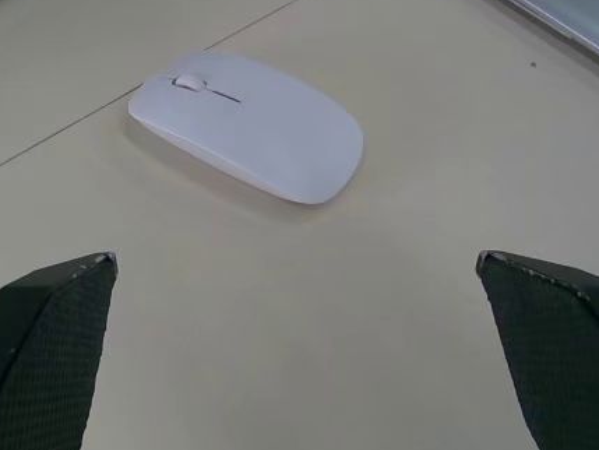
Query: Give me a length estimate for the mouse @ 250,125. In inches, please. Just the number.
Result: 4.4
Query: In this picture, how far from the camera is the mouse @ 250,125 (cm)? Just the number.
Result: 26.5
